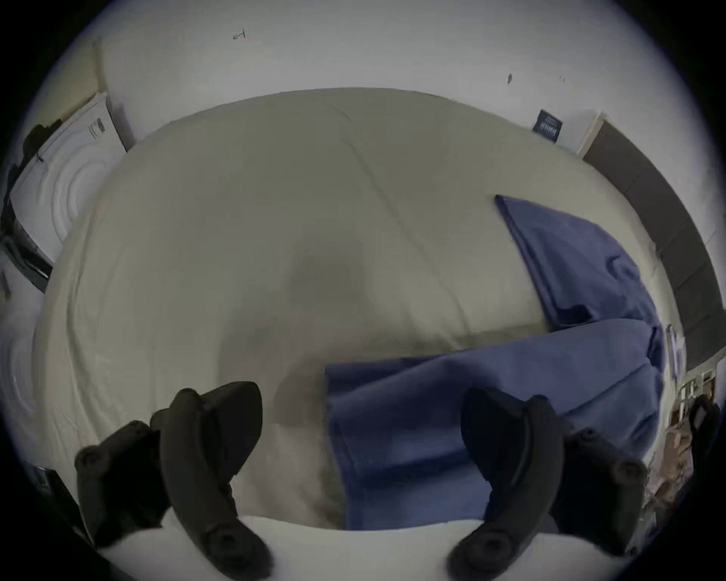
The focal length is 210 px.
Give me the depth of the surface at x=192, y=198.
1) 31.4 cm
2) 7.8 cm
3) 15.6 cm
3
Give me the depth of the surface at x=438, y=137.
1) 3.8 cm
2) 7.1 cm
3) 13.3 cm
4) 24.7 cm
4
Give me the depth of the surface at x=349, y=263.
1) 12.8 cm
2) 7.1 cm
1
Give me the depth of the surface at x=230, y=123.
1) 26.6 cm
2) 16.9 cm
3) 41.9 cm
1
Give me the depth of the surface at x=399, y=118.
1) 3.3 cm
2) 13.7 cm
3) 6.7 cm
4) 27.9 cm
4
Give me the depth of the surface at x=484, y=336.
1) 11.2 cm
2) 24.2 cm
1
